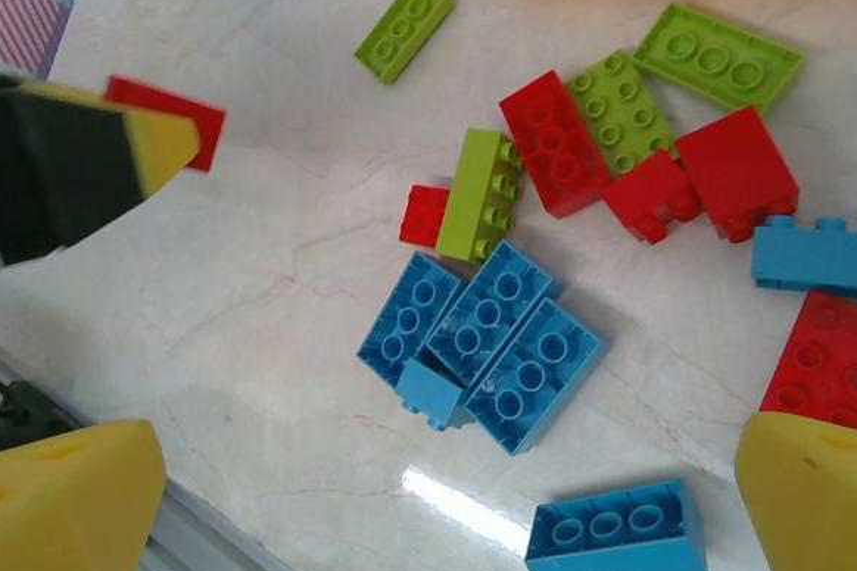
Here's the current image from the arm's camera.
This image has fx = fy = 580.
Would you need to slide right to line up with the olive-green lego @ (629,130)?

yes

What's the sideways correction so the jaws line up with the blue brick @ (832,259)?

right 134 mm

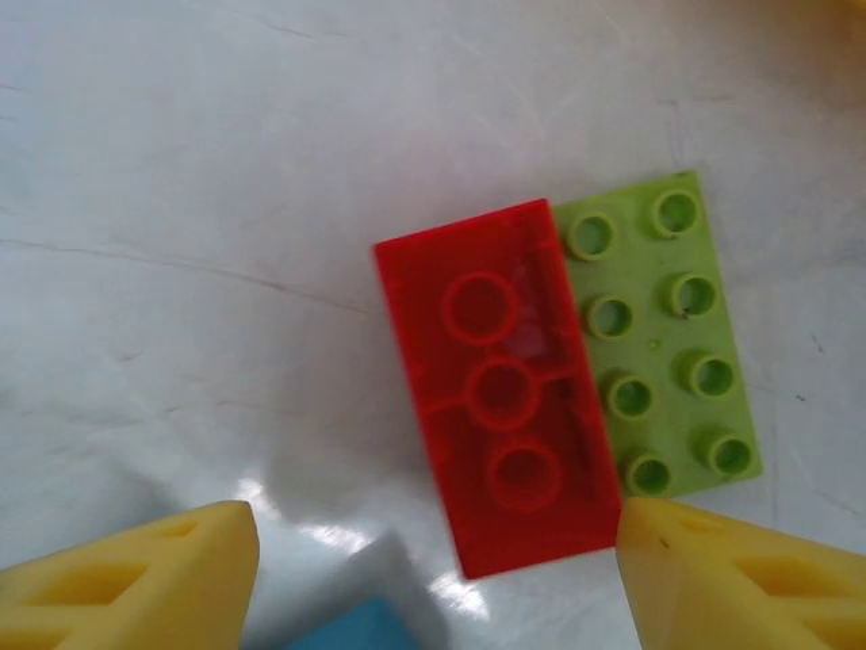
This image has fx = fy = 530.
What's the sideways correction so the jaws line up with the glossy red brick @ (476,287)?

right 7 mm

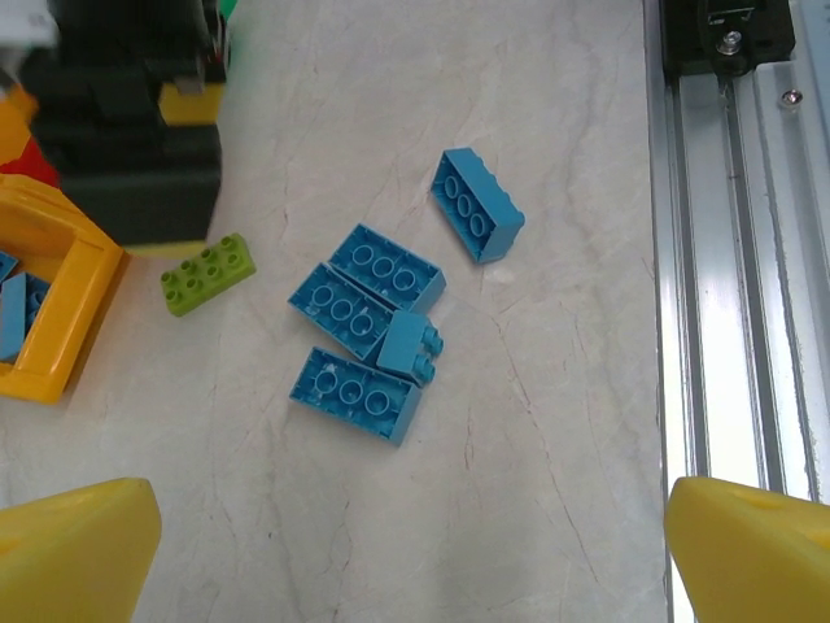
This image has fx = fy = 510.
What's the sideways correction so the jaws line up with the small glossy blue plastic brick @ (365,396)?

left 23 mm

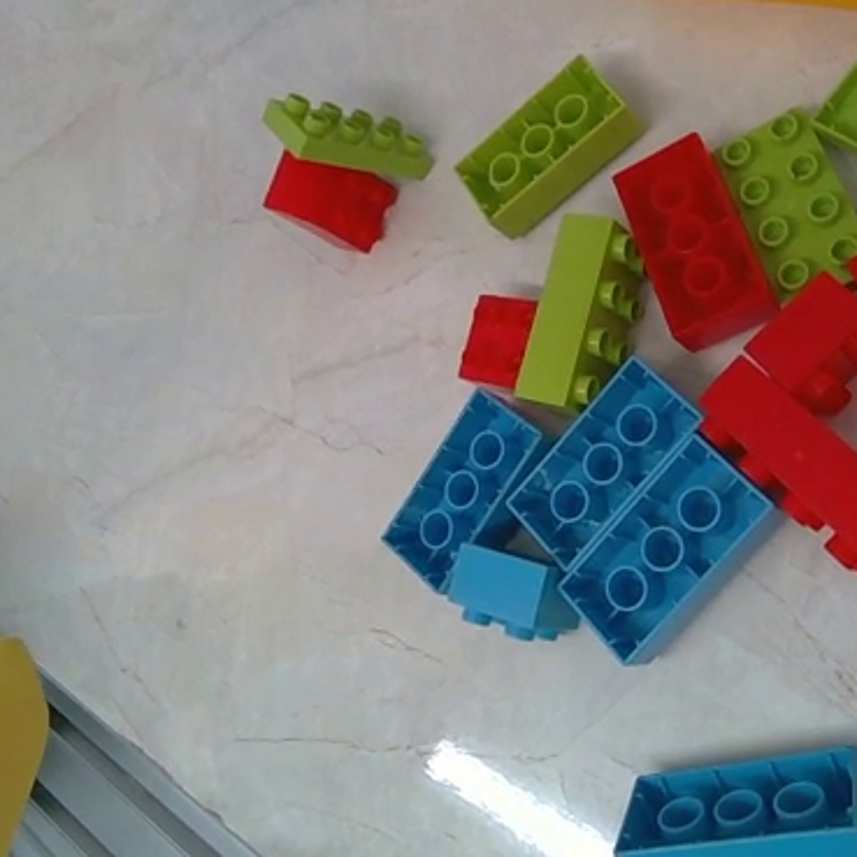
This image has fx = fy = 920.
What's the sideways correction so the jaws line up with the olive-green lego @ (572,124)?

right 31 mm

